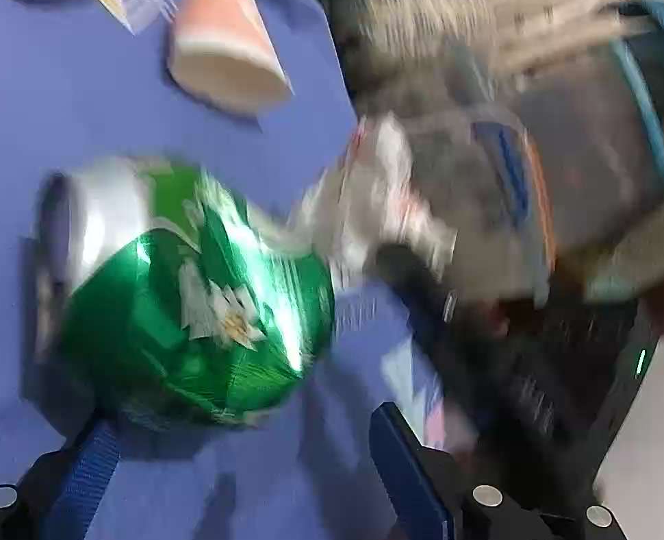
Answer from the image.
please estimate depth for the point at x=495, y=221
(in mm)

669 millimeters.

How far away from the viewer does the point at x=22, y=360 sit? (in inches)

4.0 inches.

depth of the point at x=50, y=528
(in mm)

54 millimeters.

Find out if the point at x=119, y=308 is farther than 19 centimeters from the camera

No.

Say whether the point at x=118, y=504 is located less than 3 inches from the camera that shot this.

No.

